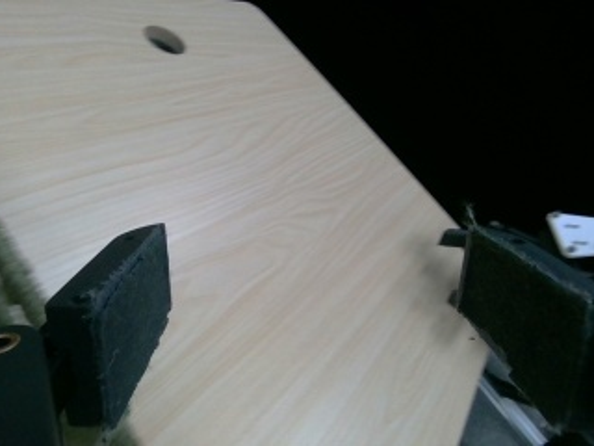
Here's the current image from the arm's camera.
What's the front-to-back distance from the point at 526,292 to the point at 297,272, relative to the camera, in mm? 294
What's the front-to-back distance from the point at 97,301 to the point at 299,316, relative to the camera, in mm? 281
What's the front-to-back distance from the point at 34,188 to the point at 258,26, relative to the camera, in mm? 361
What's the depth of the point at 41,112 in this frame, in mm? 311
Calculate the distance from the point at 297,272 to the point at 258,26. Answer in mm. 446
